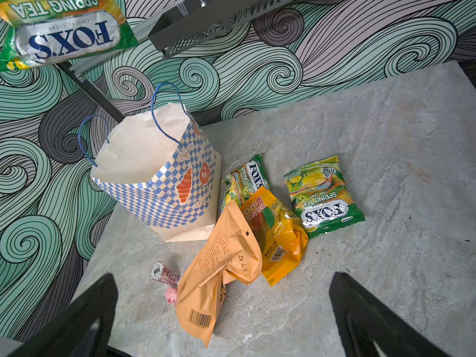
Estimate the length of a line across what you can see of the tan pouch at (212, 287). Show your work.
Real size ≈ 23.2 cm
Opposite edges: (186, 330), (250, 228)
Apparent size = √((250 − 186)² + (330 − 228)²) = 120 px
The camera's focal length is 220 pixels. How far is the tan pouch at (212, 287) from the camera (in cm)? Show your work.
Distance from the camera = focal length × real size ÷ apparent size = 220 × 23.2 ÷ 120 = 42.5 cm
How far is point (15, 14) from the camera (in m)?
0.196
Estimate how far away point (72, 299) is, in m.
0.761
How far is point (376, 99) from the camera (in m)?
0.591
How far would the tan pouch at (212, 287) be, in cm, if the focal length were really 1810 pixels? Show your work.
Distance from the camera = focal length × real size ÷ apparent size = 1810 × 23.2 ÷ 120 = 349.9 cm
